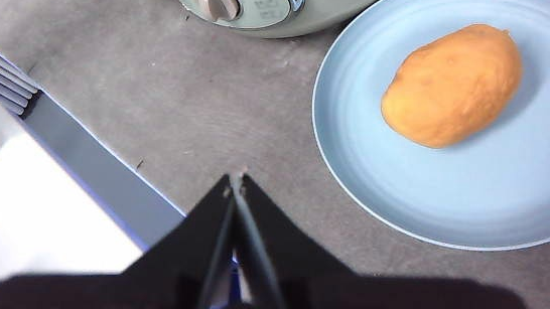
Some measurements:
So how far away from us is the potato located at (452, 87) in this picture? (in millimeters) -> The potato located at (452, 87) is at a depth of 273 millimeters.
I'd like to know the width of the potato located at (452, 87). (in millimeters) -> Edge to edge, the potato located at (452, 87) spans 61 millimeters.
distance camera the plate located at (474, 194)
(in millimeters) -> The distance from the camera to the plate located at (474, 194) is 290 millimeters.
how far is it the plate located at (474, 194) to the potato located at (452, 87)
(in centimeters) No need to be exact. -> The distance of the plate located at (474, 194) from the potato located at (452, 87) is about 7 centimeters.
